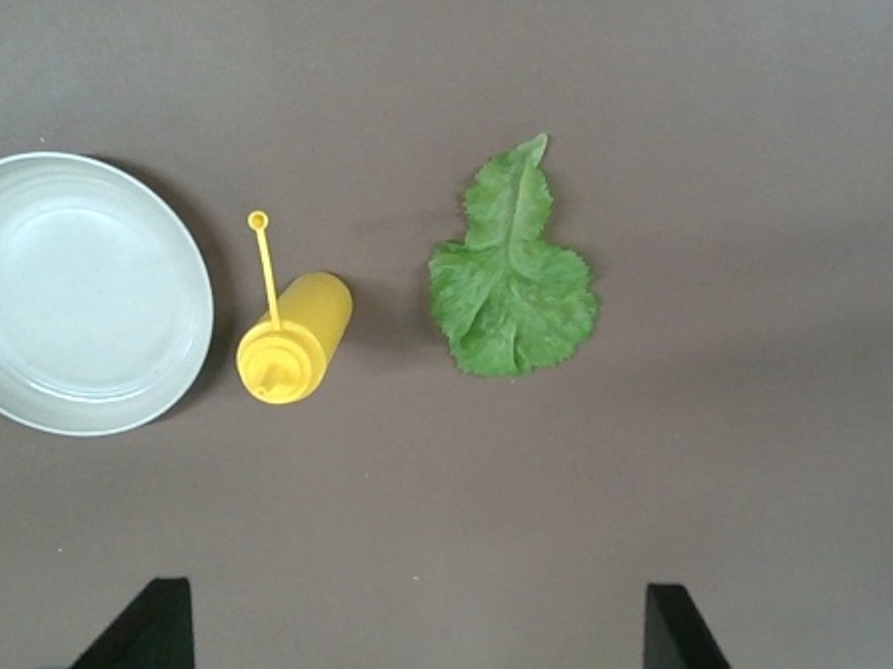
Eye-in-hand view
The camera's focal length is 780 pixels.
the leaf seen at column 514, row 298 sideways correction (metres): right 0.040
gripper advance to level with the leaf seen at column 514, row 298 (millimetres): 377
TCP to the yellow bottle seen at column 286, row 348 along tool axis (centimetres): 24.4
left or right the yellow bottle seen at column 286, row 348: left
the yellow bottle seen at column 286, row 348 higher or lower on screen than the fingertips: higher
